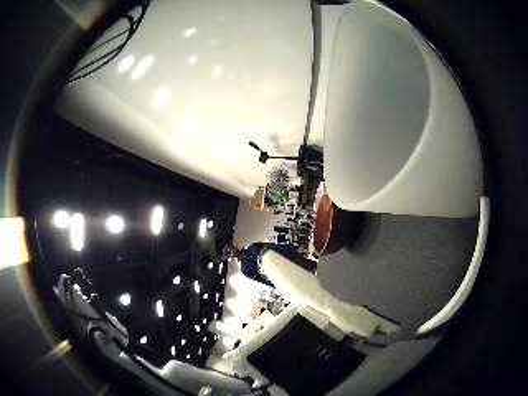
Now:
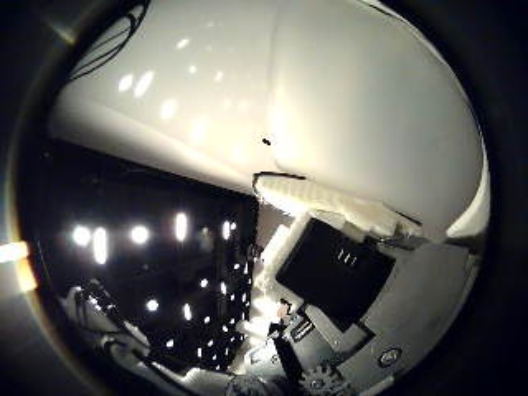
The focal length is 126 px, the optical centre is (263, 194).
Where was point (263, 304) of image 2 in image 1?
[236, 305]
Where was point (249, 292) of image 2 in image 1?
[223, 293]
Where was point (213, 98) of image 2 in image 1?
[209, 94]
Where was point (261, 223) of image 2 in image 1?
[238, 222]
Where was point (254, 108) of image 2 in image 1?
[247, 110]
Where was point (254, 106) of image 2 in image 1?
[248, 109]
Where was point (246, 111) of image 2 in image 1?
[239, 112]
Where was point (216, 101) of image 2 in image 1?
[211, 98]
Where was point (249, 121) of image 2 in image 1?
[241, 122]
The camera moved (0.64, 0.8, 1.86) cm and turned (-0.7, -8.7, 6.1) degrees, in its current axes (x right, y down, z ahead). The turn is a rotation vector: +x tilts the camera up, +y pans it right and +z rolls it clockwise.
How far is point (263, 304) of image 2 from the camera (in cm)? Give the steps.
Match in image 1: (236, 305)
Lens distortion: too large to triangulate
Depth by eye ≈ 548.2 cm
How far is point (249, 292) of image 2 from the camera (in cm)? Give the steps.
Match in image 1: (223, 293)
Lens distortion: too large to triangulate
Depth by eye ≈ 602.7 cm
